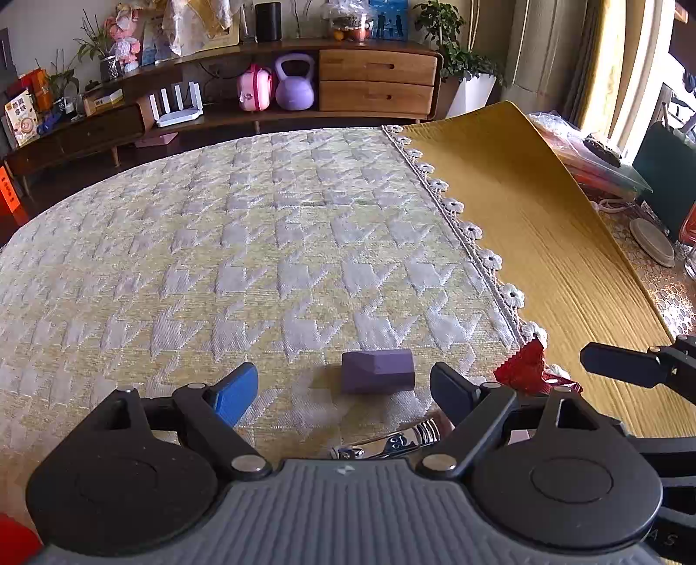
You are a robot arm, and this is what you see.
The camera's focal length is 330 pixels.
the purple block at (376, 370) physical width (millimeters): 22
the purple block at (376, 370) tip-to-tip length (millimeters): 37
